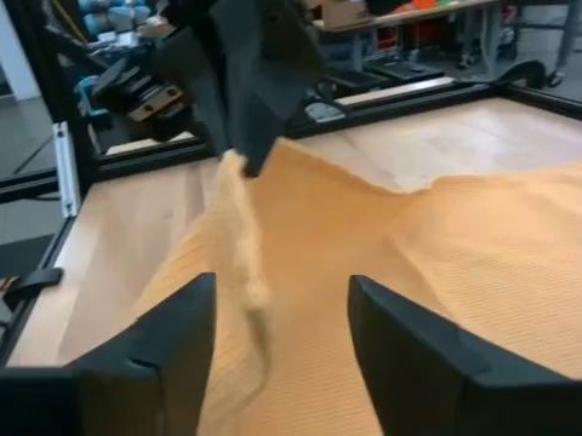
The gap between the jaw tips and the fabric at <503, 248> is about 12.5 inches.
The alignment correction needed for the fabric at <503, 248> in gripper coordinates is 8.4 inches to the right and 3.5 inches down.
